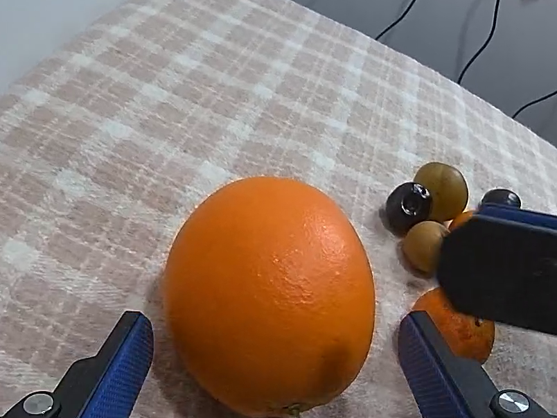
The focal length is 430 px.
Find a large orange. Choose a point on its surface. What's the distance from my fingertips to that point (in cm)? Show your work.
Where the fingertips would meet: at (274, 316), depth ≈ 13.1 cm
Large orange: at (270, 297), depth ≈ 10.2 cm
Ahead = object depth - fingertip depth = 10.2 - 13.1 = -2.9 cm
Right of the fingertips ≈ -0.1 cm
Down from the fingertips ≈ -1.2 cm
Straight-line distance = sqrt(ahead^2 + right^2 + down^2) = sqrt((-2.9)^2 + (-0.1)^2 + (-1.2)^2) = 3.1 cm
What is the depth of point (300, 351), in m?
0.101
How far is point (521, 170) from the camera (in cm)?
31.1
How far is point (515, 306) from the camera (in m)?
0.065
